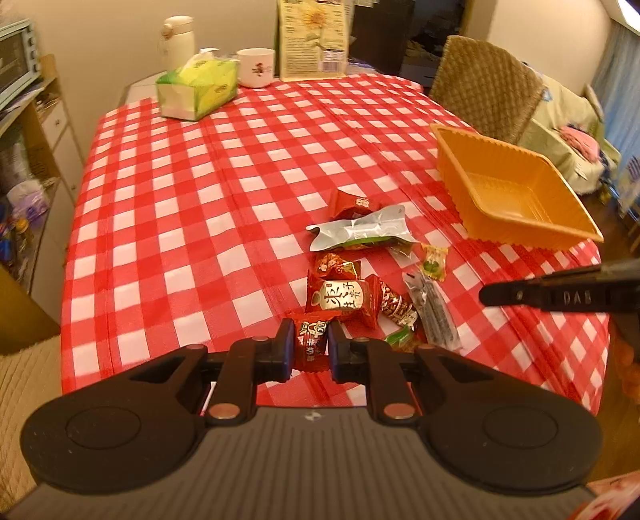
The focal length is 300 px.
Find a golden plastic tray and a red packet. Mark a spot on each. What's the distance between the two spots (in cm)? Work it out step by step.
Golden plastic tray: pixel (510, 195), depth ≈ 42.2 cm
Red packet: pixel (354, 299), depth ≈ 23.5 cm
Offset across the image ≈ 33.2 cm
Depth offset = 42.2 - 23.5 = 18.7 cm
Total distance = √(offset across the image² + depth offset²) = √(33.2² + 18.7²) = 38.1 cm
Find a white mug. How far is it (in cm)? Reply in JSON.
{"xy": [256, 62], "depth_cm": 53.4}
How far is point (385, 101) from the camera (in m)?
0.606
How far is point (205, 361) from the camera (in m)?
0.089
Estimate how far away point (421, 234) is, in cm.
33.2
